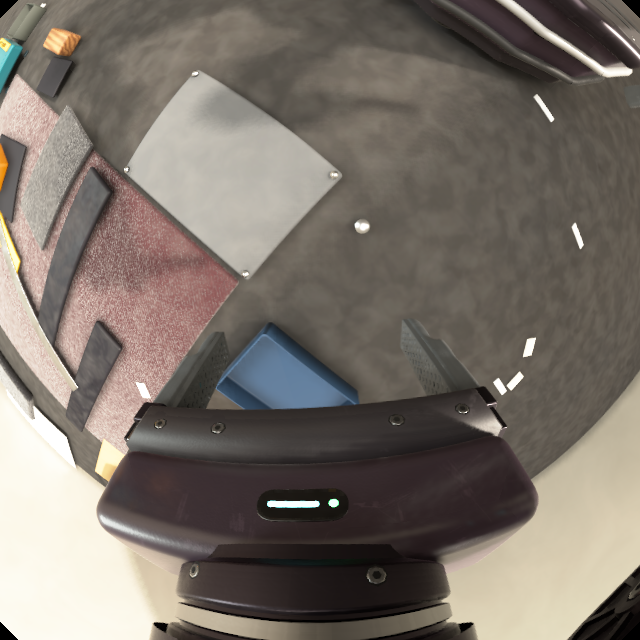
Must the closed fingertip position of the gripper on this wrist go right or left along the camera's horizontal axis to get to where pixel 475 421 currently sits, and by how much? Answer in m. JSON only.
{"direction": "right", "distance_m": 0.048}

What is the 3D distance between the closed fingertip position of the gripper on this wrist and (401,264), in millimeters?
289

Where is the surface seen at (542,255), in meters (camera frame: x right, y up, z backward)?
(0.428, 0.124, -0.373)

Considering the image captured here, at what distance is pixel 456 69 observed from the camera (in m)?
0.25

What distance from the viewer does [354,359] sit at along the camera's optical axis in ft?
1.55

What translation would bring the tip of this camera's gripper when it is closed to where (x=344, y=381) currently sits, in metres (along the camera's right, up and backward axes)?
(0.050, -0.102, -0.319)

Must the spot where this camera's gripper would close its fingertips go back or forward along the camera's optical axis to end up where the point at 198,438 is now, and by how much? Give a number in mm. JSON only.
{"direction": "back", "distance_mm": 100}

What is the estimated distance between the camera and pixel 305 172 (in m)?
0.34

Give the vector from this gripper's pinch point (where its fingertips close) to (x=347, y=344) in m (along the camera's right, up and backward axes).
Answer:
(0.052, -0.031, -0.296)

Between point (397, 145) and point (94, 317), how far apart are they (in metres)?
0.68

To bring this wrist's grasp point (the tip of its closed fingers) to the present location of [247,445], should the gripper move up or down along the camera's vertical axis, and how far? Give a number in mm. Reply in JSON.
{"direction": "down", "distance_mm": 21}

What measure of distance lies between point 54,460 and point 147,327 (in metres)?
1.27

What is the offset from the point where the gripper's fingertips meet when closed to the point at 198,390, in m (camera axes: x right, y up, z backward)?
(-0.055, -0.022, 0.047)

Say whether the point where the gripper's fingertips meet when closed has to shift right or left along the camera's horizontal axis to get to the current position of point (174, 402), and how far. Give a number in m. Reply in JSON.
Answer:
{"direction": "left", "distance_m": 0.057}

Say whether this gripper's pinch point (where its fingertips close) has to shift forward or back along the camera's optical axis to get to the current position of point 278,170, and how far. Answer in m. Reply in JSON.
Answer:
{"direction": "forward", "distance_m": 0.172}

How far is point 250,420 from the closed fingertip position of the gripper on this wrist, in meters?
0.10

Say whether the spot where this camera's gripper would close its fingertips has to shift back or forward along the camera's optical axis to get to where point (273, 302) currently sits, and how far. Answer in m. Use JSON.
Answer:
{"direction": "forward", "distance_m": 0.269}

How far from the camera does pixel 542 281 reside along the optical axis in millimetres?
393

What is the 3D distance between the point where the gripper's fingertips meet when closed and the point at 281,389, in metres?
0.37

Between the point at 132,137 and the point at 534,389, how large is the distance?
1.03 meters
